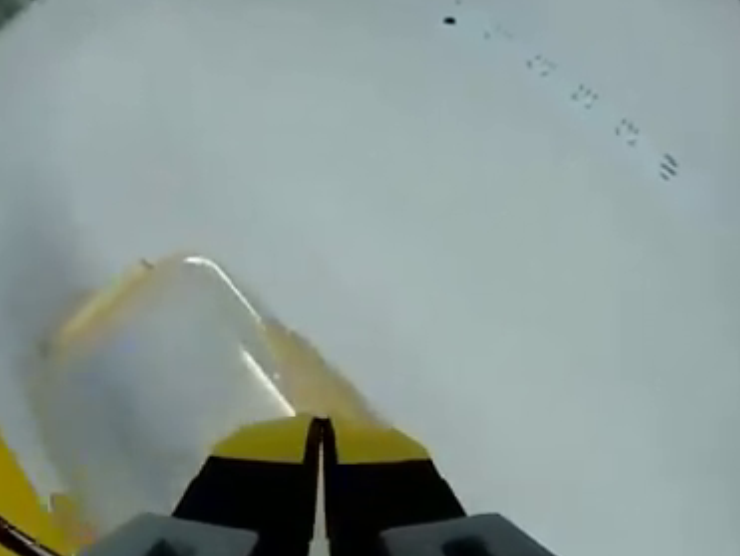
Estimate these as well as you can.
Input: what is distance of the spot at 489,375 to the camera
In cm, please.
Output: 20.7 cm.
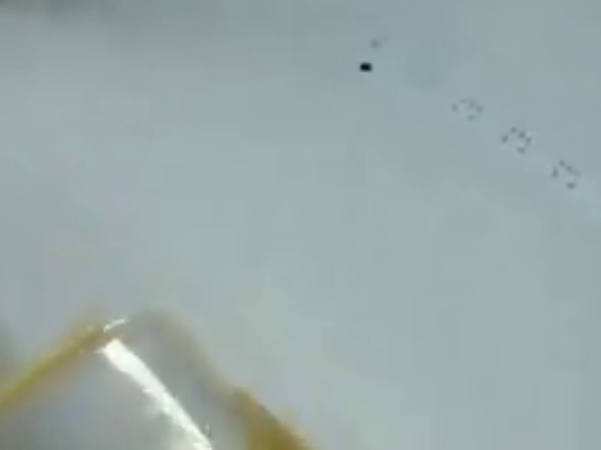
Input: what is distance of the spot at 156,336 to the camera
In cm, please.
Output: 23.4 cm.
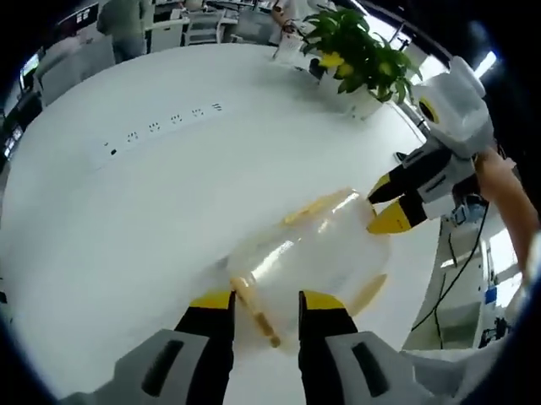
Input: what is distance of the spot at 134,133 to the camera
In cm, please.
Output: 22.5 cm.
